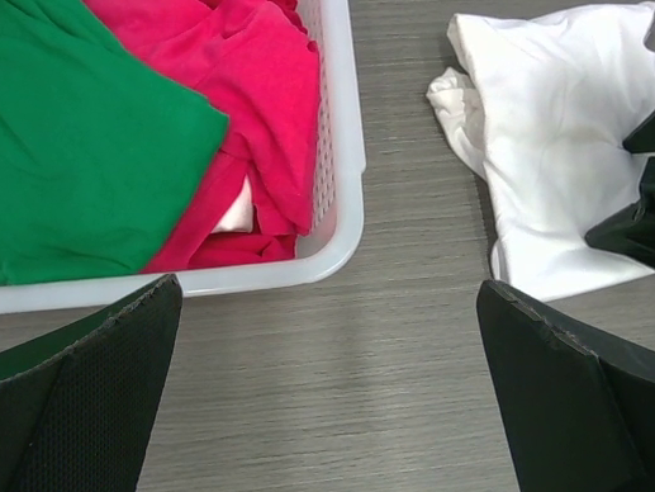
(1) How far into the scene is the point at <427, 388>, counting from the camera in m? Roughly is fine.
Solution: 0.35
(2) Distance of the point at <475, 264> from the lens in m? Roughly is fine.
Solution: 0.37
(3) Checking: how far is the point at <475, 264> from the point at <629, 468> in m? Roughly is fine.
Solution: 0.30
(4) Check whether the distance from the camera to the point at <629, 468> is below 0.041m. (Y/N)
Solution: N
(5) Which is closer to the camera if you compare the point at <212, 240> and the point at <528, 360>?
Solution: point at <528, 360>
(6) What is the distance between the camera and the point at <547, 171> in m? Roughly is fine.
Solution: 0.36
